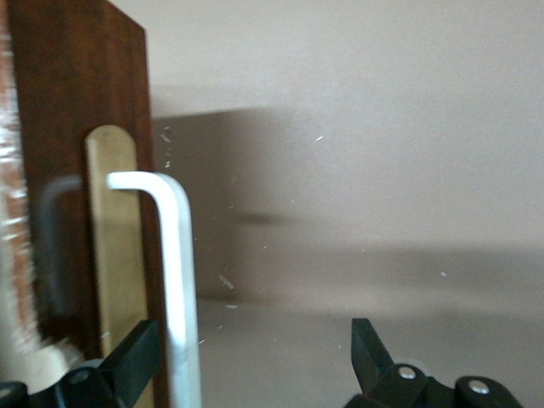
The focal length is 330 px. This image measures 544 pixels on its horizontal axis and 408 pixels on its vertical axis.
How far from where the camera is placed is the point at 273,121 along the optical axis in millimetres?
276

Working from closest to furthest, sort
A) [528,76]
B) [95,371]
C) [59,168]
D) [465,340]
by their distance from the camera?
[95,371] → [59,168] → [528,76] → [465,340]

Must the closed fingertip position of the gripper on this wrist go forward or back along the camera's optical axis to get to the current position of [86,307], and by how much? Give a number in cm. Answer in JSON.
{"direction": "back", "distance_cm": 2.6}

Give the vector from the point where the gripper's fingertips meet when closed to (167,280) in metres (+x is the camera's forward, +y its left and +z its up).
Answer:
(-0.023, 0.036, 0.031)

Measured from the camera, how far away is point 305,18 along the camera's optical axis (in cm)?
26.2

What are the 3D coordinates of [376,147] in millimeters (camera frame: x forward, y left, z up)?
(258, -80, 47)

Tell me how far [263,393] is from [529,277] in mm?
238

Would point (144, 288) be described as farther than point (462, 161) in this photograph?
No

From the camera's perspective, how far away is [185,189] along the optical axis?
30.1 centimetres

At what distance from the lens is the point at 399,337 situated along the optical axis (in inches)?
10.48

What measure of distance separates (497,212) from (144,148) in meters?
0.25

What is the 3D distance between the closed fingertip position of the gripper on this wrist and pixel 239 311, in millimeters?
140

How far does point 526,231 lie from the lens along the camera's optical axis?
0.779ft

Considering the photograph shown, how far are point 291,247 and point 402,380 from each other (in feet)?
0.60

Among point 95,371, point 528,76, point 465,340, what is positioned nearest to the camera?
point 95,371

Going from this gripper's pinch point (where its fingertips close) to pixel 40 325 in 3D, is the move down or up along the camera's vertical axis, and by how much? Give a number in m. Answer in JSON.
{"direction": "up", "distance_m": 0.018}

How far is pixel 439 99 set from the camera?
24.4cm

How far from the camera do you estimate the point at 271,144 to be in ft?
0.91

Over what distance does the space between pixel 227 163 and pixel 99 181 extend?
15.2cm

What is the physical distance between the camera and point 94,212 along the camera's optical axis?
143mm

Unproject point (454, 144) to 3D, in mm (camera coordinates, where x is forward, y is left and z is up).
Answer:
(244, -134, 47)

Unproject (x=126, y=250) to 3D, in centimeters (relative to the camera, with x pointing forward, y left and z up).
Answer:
(15.6, 7.1, -2.0)

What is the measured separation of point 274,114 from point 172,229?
0.550 ft

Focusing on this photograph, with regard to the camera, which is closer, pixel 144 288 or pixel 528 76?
pixel 144 288

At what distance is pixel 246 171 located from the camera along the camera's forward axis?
286 mm

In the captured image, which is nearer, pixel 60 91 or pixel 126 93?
pixel 60 91

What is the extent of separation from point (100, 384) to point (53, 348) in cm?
3.9
